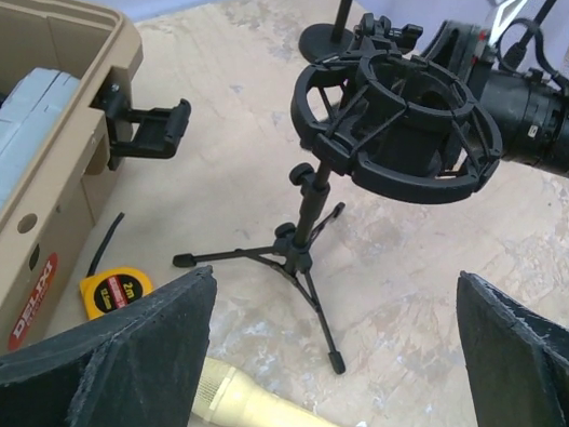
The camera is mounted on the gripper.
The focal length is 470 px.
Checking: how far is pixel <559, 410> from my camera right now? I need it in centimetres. 6.8 centimetres.
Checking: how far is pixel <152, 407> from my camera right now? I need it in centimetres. 10.7 centimetres.
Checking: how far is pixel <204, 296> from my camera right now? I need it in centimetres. 14.0 centimetres.
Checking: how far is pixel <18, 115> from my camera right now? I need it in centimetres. 38.0 centimetres.
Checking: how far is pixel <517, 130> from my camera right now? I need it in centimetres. 27.4 centimetres.
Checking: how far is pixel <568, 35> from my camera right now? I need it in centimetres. 60.6 centimetres.
